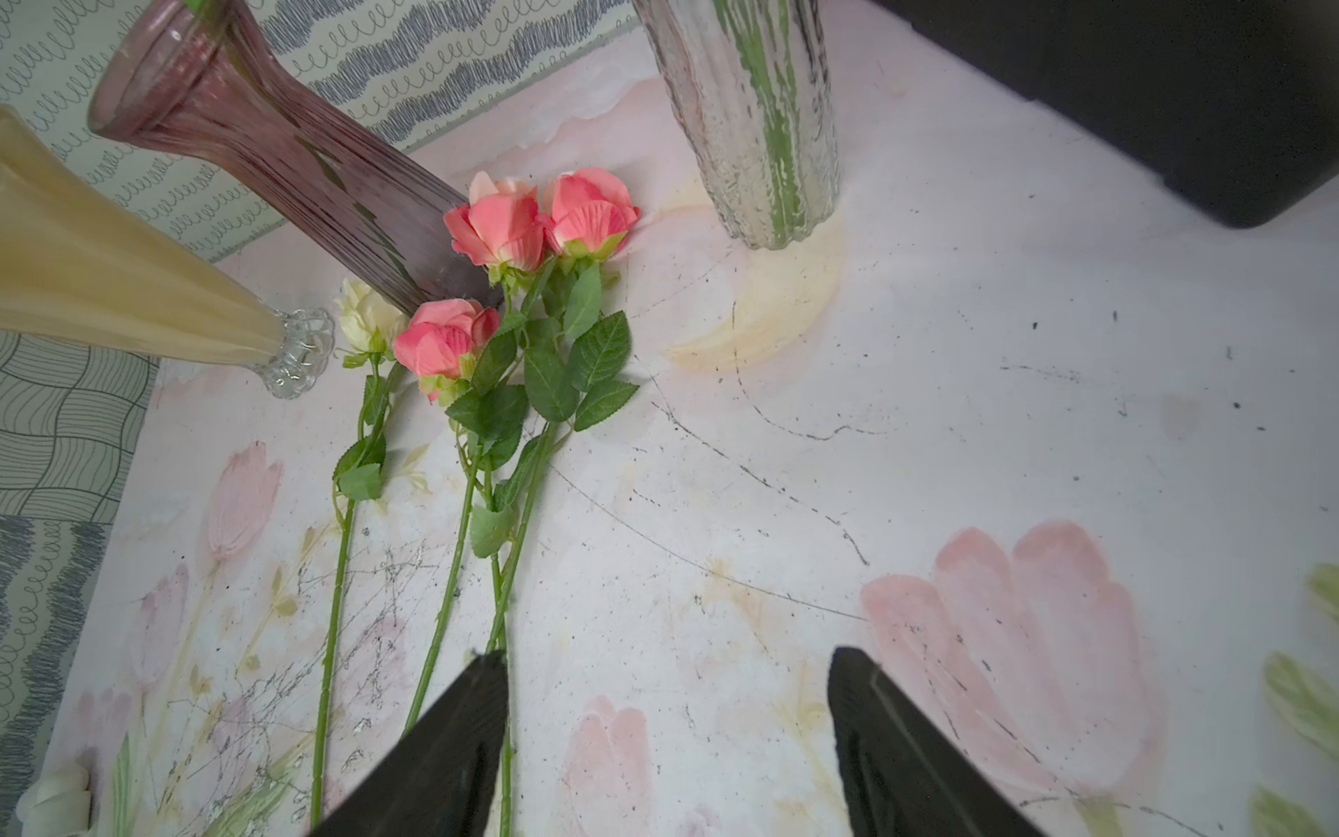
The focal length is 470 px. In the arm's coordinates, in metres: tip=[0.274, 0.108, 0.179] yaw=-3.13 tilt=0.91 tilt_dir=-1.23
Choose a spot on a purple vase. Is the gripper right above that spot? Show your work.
Purple vase: at (197, 94)
Where the gripper would land: (792, 638)
Error right in the image ≈ -0.217 m
Error up in the image ≈ 0.216 m
Image right, in the arm's axes = (cos(yaw), sin(yaw)) = (cos(-3.13), sin(-3.13)) = (-1.000, -0.012)
Image up, in the arm's axes = (-sin(yaw), cos(yaw)) = (0.012, -1.000)
Move = error right × image right + error up × image up = -0.217 × (-1.000, -0.012) + 0.216 × (0.012, -1.000) = (0.220, -0.213) m
Goal = tip + move = (0.274, 0.108) + (0.220, -0.213) = (0.494, -0.105) m
Distance to move = √(0.220² + (-0.213)²) = 0.306 m
Lined up (within 0.02 m)? 0.306 ≥ 0.02, so no
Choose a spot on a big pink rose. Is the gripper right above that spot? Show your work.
Big pink rose: at (588, 222)
Where the gripper would land: (792, 638)
Error right in the image ≈ -0.109 m
Error up in the image ≈ 0.246 m
Image right, in the arm's axes = (cos(yaw), sin(yaw)) = (cos(-3.13), sin(-3.13)) = (-1.000, -0.012)
Image up, in the arm's axes = (-sin(yaw), cos(yaw)) = (0.012, -1.000)
Move = error right × image right + error up × image up = -0.109 × (-1.000, -0.012) + 0.246 × (0.012, -1.000) = (0.112, -0.245) m
Goal = tip + move = (0.274, 0.108) + (0.112, -0.245) = (0.386, -0.137) m
Distance to move = √(0.112² + (-0.245)²) = 0.269 m
Lined up (within 0.02 m)? 0.269 ≥ 0.02, so no
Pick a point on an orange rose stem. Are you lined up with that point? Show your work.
Orange rose stem: at (471, 472)
Where the gripper would land: (792, 638)
Error right in the image ≈ -0.207 m
Error up in the image ≈ 0.094 m
Image right, in the arm's axes = (cos(yaw), sin(yaw)) = (cos(-3.13), sin(-3.13)) = (-1.000, -0.012)
Image up, in the arm's axes = (-sin(yaw), cos(yaw)) = (0.012, -1.000)
Move = error right × image right + error up × image up = -0.207 × (-1.000, -0.012) + 0.094 × (0.012, -1.000) = (0.208, -0.092) m
Goal = tip + move = (0.274, 0.108) + (0.208, -0.092) = (0.482, 0.016) m
Distance to move = √(0.208² + (-0.092)²) = 0.227 m
Lined up (within 0.02 m)? 0.227 ≥ 0.02, so no
